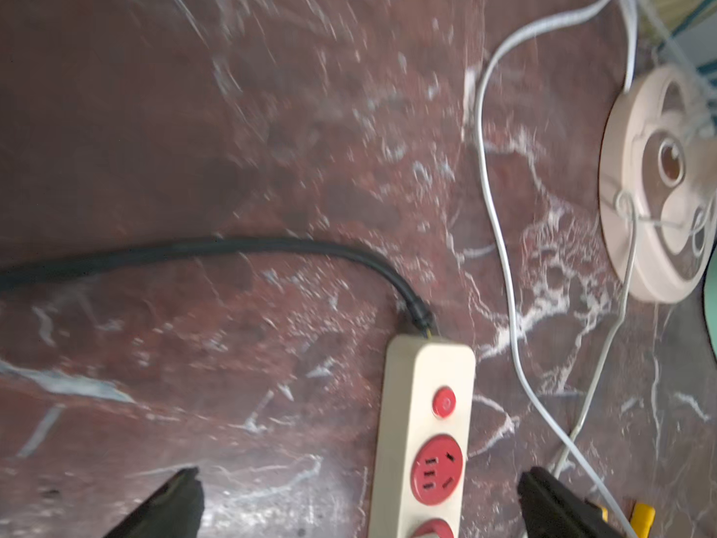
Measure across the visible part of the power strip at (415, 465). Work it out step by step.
Real span ≈ 5.4 cm
Edges: (375, 461), (464, 470)
Apparent span = sqrt((464 - 375)^2 + (470 - 461)^2) = 89 px
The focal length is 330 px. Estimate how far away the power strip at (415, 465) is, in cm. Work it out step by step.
Distance from the camera = focal length * real span / apparent span = 330 * 5.4 / 89 = 20.0 cm
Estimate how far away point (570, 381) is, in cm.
29.2
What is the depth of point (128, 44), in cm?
14.1
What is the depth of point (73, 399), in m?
0.134
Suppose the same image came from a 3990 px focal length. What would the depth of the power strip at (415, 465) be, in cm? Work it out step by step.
Distance from the camera = focal length * real span / apparent span = 3990 * 5.4 / 89 = 242.1 cm
